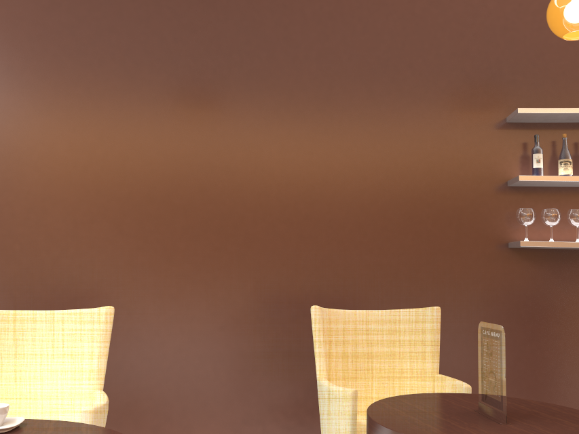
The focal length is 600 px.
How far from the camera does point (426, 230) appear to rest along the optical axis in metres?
4.10

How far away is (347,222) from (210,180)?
3.15ft

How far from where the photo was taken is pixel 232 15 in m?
4.02

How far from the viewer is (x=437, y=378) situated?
3.10 metres

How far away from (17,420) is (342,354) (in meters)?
1.68

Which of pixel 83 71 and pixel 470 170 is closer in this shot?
pixel 83 71

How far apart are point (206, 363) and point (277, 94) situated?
1.82 m

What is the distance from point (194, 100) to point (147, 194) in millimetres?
691

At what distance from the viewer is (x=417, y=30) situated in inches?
166

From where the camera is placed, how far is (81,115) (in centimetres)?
370

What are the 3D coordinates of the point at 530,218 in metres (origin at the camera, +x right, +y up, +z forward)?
(1.56, -0.01, 3.93)

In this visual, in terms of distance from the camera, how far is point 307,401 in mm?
3915

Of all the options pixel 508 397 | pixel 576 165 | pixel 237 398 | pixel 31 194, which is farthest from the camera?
pixel 576 165

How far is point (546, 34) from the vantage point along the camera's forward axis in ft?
13.8

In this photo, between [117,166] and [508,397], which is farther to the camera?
[117,166]

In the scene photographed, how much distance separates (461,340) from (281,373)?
4.01 feet

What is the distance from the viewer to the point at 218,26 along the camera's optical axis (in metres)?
3.99

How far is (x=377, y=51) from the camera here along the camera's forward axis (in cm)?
418

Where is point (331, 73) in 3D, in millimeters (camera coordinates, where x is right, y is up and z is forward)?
(290, 989, 4123)

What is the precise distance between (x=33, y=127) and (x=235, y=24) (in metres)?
1.47

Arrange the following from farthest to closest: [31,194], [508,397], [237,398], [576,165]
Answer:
1. [576,165]
2. [237,398]
3. [31,194]
4. [508,397]

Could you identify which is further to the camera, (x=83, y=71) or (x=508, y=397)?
(x=83, y=71)

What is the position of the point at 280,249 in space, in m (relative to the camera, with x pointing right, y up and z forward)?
(-0.06, -0.21, 3.96)
